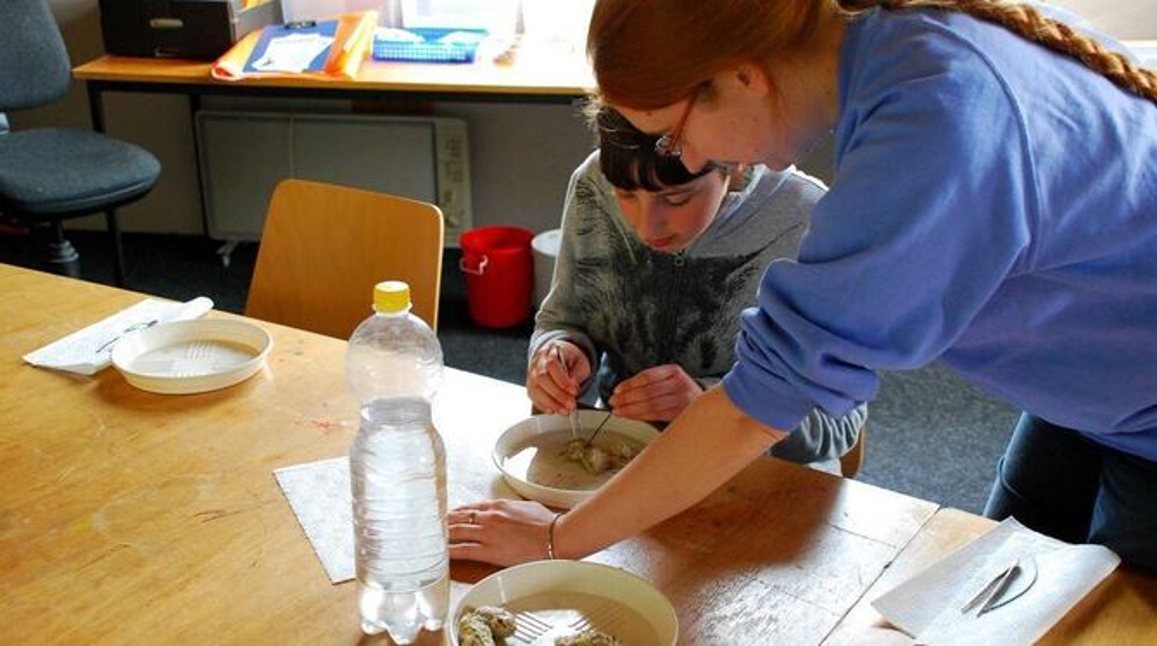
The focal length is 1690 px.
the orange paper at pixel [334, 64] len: 40cm
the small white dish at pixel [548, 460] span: 20cm
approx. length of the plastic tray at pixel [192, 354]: 22cm
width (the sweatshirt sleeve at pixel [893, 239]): 19cm
